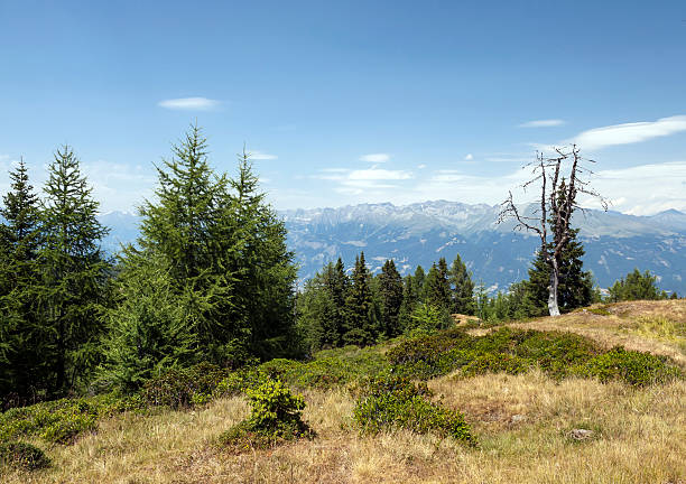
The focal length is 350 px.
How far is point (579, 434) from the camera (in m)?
5.875
